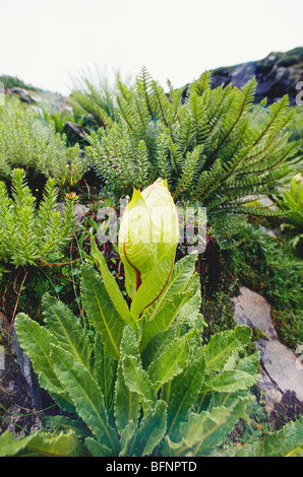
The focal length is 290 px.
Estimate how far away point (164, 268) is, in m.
0.497
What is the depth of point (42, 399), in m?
0.624
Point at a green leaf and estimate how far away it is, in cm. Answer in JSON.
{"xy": [83, 395], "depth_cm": 47.9}
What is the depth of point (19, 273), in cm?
70.8
